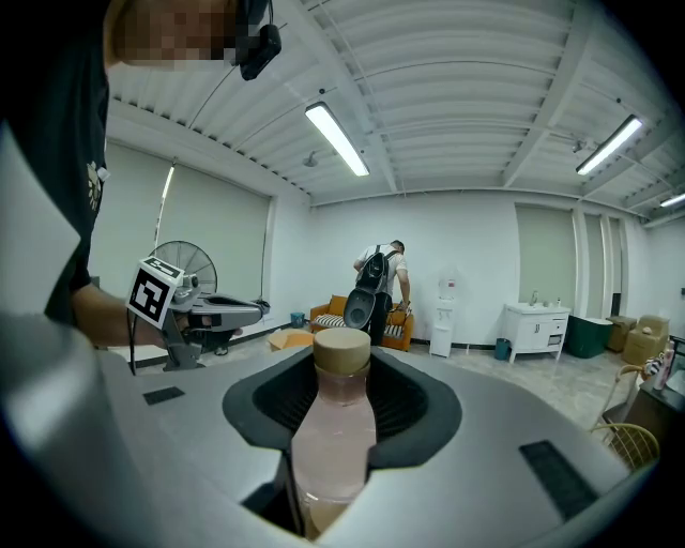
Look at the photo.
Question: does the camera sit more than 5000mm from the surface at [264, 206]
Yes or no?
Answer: no

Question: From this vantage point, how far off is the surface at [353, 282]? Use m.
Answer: The camera is 3.292m from the surface at [353, 282].

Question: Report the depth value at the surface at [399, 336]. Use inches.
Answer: 86.4in.

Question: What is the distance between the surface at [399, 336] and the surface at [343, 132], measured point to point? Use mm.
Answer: roughly 2589mm

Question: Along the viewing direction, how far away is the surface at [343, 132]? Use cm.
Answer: That's 129.1cm.

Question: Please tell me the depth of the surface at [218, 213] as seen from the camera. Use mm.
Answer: Looks like 2210mm.

